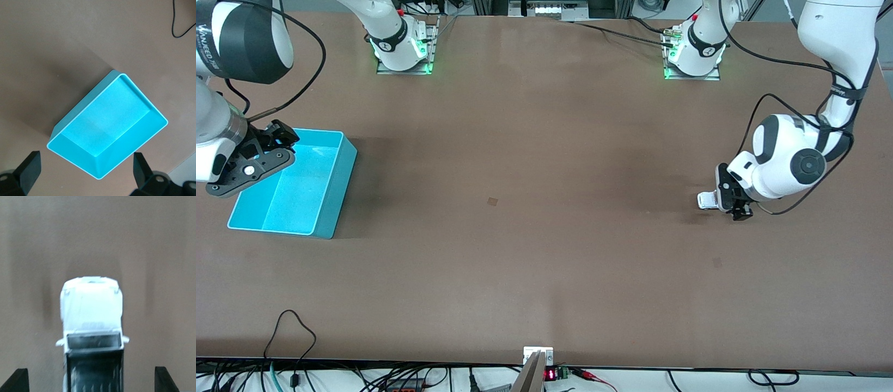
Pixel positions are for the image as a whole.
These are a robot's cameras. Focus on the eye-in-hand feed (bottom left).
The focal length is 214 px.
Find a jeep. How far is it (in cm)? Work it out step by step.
Pixel: (92, 322)
Edges: (64, 348), (123, 348)
Apparent size = 123 − 64 = 59 px
Physical size ≈ 4.5 cm
Distance from the camera = focal length × physical size ÷ apparent size = 214 × 4.5 ÷ 59 = 16.3 cm
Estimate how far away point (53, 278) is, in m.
0.19
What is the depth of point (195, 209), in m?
0.20
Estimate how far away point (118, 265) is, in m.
0.20
